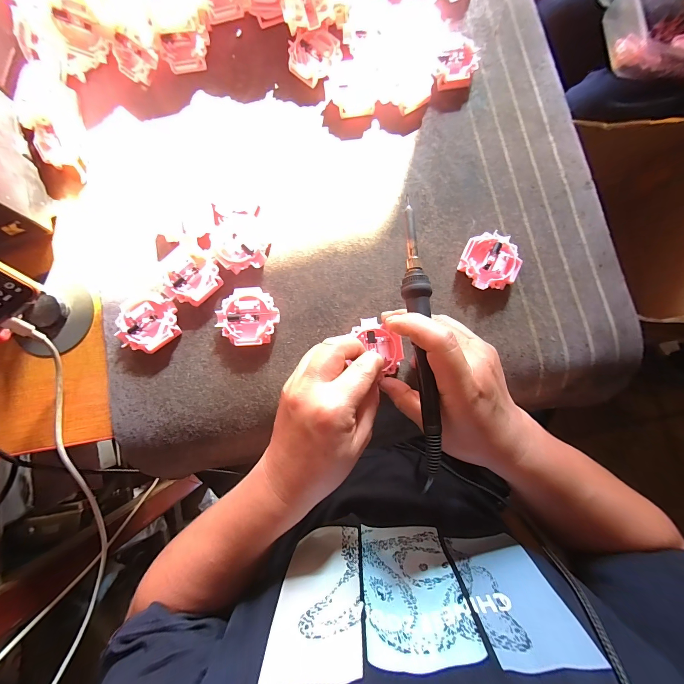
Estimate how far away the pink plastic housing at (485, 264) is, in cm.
27.5
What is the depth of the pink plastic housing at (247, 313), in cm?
26.8
